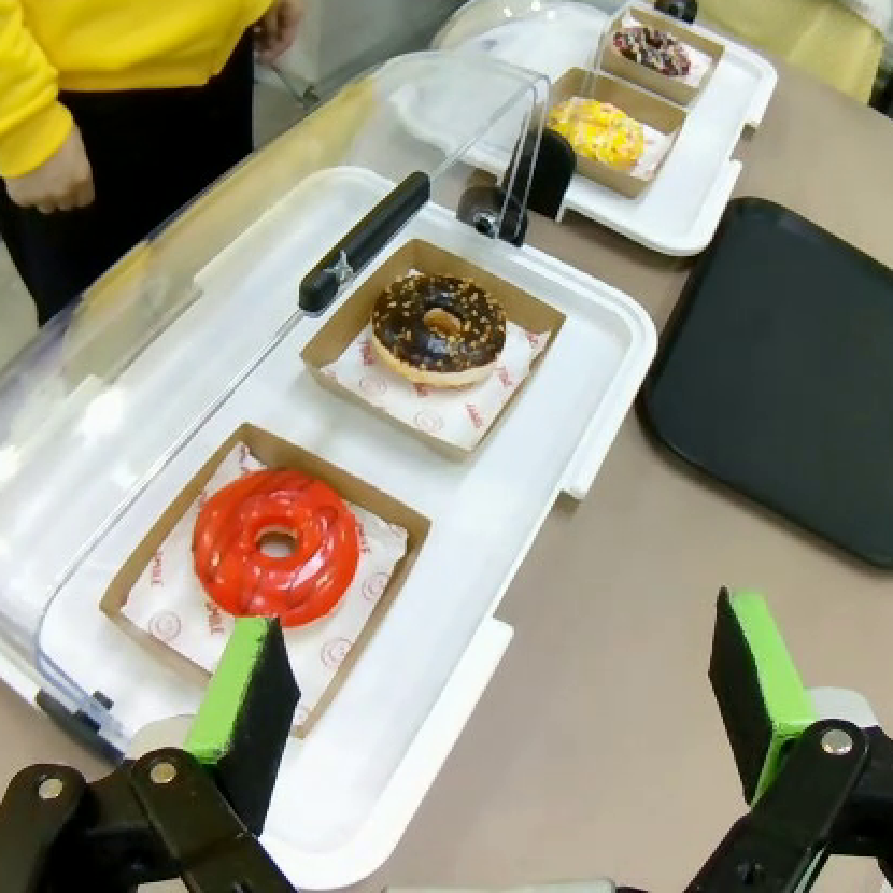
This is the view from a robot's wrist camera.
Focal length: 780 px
(1) Camera-to-red-glazed donut at (300, 586) range? Reply in plain English.
Solution: The red-glazed donut at (300, 586) sits about 39.3 centimeters away.
(2) Distance from camera: which is greater, the chocolate donut at (437, 328) or the white display tray at (351, 780)? Reply in plain English.
Solution: The chocolate donut is the more distant one.
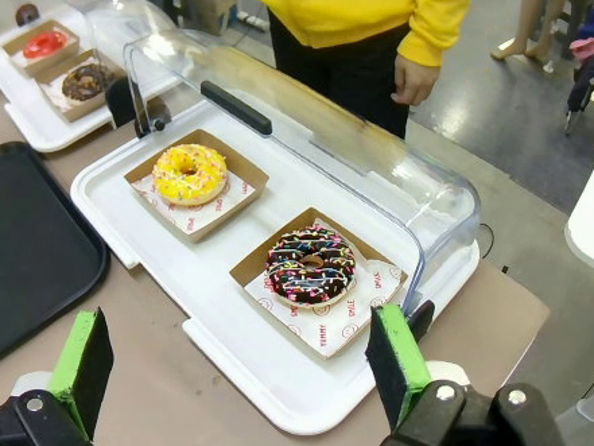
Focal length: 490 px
(3) Camera-to-chocolate donut at (310, 263) range? Reply in plain English.
Solution: The chocolate donut at (310, 263) sits about 49.3 centimeters away.
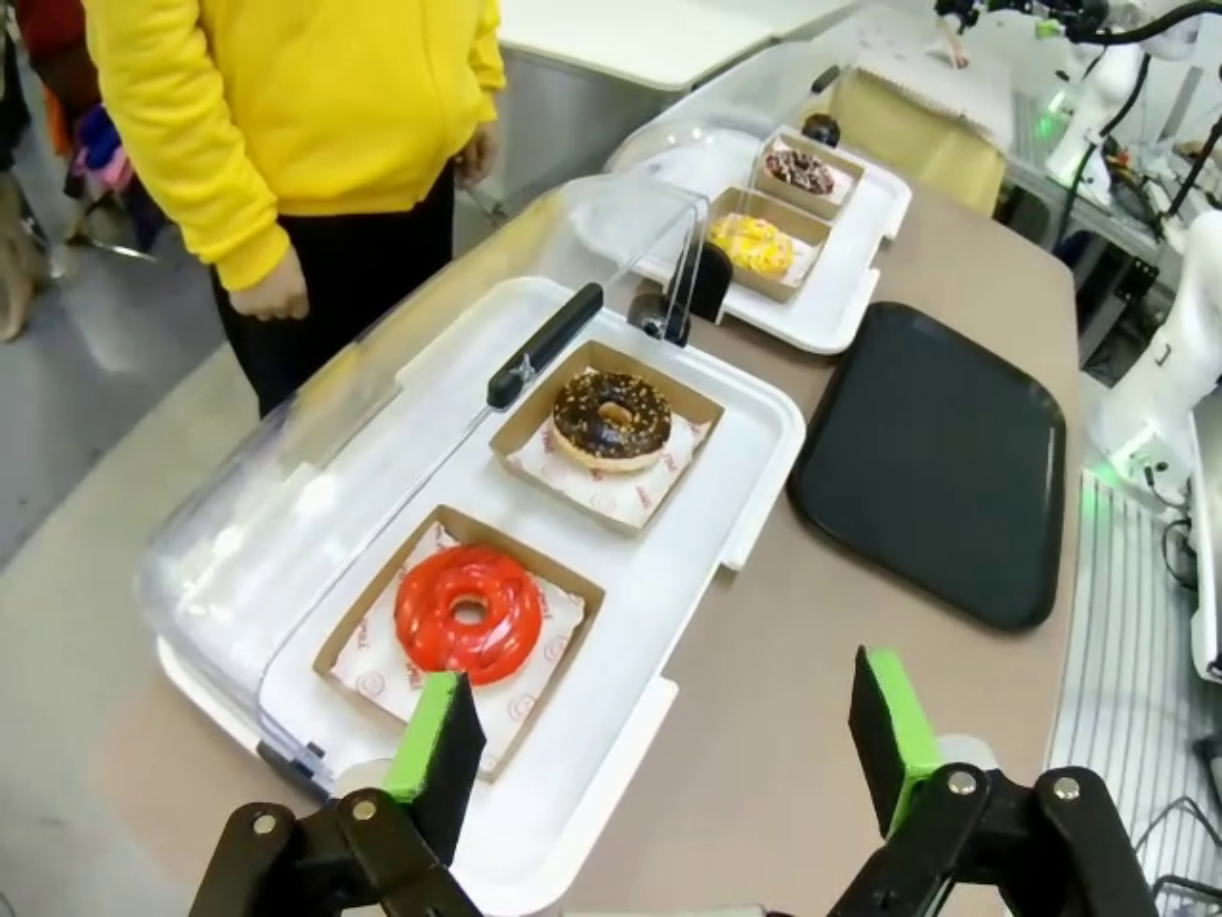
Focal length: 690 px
(4) Camera-to-red-glazed donut at (489, 650) range? Reply in plain English.
Solution: The red-glazed donut at (489, 650) sits about 39.4 centimeters away.
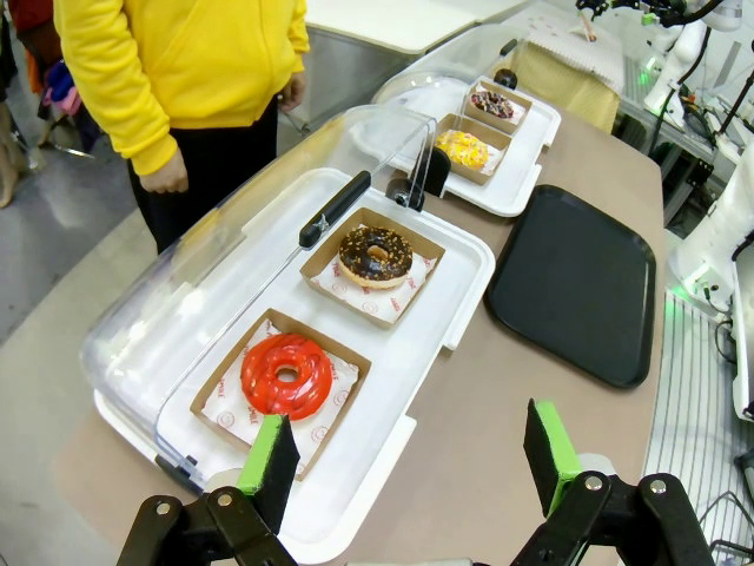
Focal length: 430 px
(5) Camera-to-chocolate donut at (375, 256) range? Reply in plain English.
Solution: The chocolate donut at (375, 256) sits about 52.3 centimeters away.
